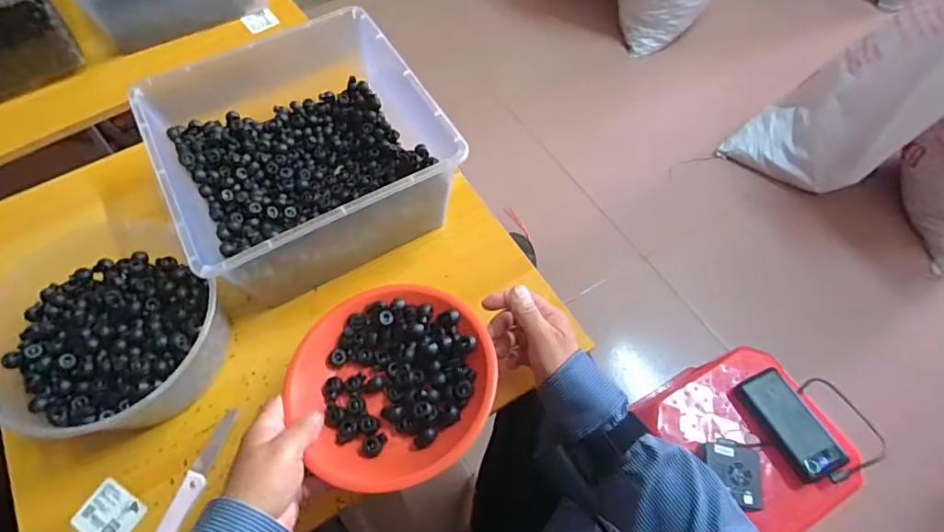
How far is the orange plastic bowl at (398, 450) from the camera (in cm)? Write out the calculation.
Opposite edges: (283, 388), (497, 388)
Physical size ≈ 20.1 cm
Size in the image = 497 - 283 = 214 px
Focal length ≈ 520 px
Distance = focal length × physical size / size in the image = 520 × 20.1 / 214 = 48.8 cm
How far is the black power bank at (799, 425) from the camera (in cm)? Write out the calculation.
Opposite edges: (753, 375), (829, 474)
Physical size ≈ 18.6 cm
Size in the image = √((829 - 753)² + (474 - 375)²) = 125 px
Distance = focal length × physical size / size in the image = 520 × 18.6 / 125 = 77.4 cm
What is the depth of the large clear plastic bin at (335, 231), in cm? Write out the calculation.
Opposite edges: (177, 238), (461, 134)
Physical size ≈ 38.0 cm
Size in the image = √((461 - 177)² + (238 - 134)²) = 302 px
Distance = focal length × physical size / size in the image = 520 × 38.0 / 302 = 65.4 cm
